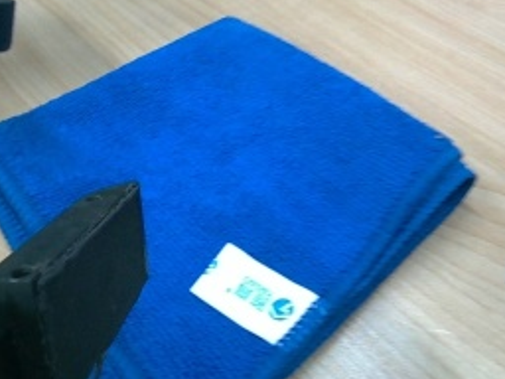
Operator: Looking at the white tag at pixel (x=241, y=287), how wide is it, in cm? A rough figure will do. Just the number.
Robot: 2
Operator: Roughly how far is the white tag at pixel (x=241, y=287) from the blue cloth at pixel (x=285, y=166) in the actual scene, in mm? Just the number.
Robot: 50
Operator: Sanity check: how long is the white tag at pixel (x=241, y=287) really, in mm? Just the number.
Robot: 34
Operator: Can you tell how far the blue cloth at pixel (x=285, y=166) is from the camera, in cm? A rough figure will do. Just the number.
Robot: 17
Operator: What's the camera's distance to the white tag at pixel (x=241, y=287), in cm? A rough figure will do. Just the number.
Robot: 14
